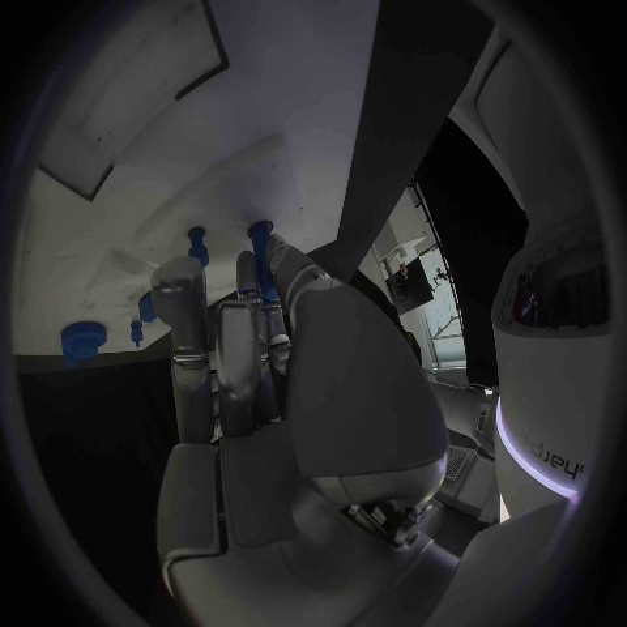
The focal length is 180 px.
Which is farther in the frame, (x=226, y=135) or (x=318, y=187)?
(x=318, y=187)

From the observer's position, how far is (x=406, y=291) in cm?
160.9

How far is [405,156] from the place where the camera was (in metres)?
0.122

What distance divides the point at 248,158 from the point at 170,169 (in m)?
0.040

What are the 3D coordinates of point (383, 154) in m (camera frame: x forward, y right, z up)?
(0.114, 0.060, 0.102)

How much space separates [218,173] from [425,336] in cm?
433.0

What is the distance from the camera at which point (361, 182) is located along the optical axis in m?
0.139

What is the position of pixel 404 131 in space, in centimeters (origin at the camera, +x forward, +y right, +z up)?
(9.3, 7.1, 10.9)

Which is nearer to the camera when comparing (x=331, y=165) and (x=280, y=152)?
(x=280, y=152)

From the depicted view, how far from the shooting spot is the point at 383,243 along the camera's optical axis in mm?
1482

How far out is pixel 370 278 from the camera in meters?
1.514

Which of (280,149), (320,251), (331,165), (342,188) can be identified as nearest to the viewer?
(280,149)

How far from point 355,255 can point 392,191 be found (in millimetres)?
183

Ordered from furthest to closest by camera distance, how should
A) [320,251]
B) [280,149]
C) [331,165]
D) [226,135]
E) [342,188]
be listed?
[320,251], [342,188], [331,165], [280,149], [226,135]

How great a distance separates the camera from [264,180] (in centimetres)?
9.4

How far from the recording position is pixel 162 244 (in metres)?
0.094

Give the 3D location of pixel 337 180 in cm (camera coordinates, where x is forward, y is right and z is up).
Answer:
(12.5, 2.3, 8.4)

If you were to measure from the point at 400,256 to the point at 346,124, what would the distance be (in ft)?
5.522

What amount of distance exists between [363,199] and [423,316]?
413.9 cm

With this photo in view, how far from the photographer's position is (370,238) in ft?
0.972

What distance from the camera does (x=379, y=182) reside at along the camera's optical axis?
14.8 cm

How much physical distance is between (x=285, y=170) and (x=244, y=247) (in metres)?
0.074

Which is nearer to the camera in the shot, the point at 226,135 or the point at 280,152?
the point at 226,135
